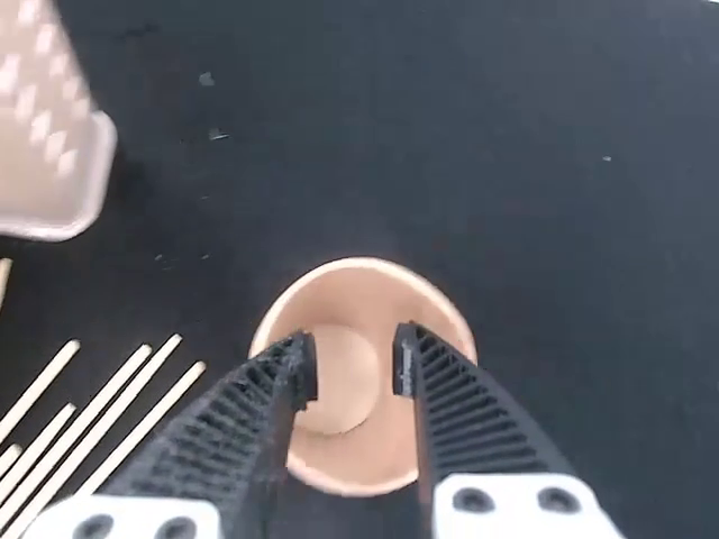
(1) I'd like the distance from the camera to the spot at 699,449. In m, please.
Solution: 0.310 metres
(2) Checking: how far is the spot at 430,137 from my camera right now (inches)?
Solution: 12.0 inches
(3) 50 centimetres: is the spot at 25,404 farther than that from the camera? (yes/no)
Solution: no
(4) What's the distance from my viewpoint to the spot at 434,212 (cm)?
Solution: 29.7 centimetres
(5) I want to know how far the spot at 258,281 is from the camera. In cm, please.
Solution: 26.5 centimetres
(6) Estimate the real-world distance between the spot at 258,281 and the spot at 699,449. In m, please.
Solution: 0.283 metres
